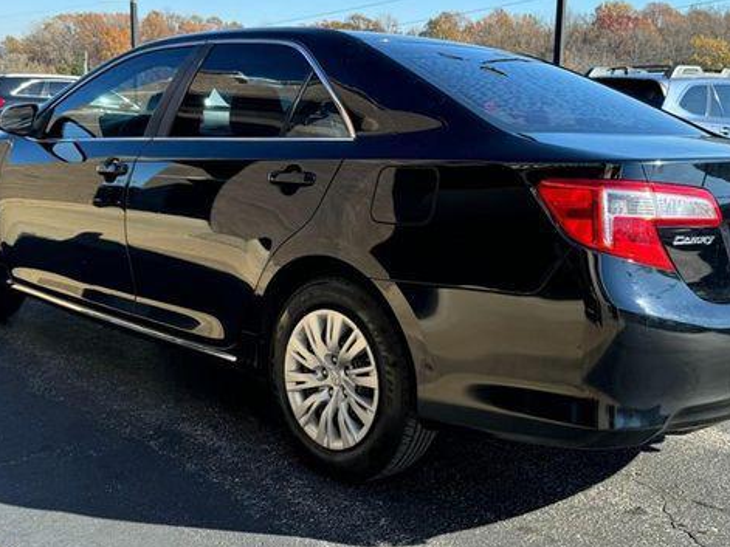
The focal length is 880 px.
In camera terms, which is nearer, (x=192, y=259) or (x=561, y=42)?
(x=192, y=259)

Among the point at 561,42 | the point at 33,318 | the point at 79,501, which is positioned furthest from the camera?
the point at 561,42

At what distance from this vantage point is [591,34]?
248ft

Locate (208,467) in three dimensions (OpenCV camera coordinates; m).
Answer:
(-0.58, 0.72, 3.31)

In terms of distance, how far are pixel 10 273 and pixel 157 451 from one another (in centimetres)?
193

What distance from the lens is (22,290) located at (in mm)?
4745

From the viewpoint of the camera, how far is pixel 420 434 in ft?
9.83

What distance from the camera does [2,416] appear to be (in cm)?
377

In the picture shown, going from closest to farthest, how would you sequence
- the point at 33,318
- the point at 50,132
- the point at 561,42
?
the point at 50,132, the point at 33,318, the point at 561,42

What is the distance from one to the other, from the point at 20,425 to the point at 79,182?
120cm

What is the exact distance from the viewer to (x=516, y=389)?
2635 millimetres

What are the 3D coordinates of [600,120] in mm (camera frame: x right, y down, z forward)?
(884, -576, 3264)

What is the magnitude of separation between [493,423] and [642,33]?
75.8 metres

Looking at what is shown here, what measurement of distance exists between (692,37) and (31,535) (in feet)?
246

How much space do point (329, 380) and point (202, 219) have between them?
896 mm

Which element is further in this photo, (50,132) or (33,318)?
(33,318)

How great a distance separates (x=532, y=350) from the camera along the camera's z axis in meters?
2.57

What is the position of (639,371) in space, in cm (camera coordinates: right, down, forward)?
(78, 28, 248)

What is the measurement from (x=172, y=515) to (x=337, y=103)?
1.55m

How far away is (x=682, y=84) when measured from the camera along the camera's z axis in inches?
348

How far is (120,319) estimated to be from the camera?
13.4 feet

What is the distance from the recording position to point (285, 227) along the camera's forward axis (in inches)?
127

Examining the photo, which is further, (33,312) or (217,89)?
(33,312)
